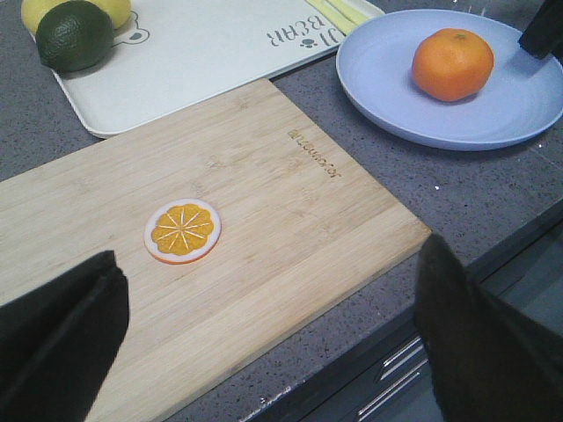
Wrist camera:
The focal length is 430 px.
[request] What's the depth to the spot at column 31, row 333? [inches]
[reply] Looks like 2.7 inches.
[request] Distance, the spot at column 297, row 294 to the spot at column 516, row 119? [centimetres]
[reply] I'd say 28.5 centimetres.
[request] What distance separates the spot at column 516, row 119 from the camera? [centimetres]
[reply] I'd estimate 42.0 centimetres.
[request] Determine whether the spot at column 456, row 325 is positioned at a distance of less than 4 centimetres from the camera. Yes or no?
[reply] no
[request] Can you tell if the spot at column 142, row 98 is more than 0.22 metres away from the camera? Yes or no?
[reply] yes
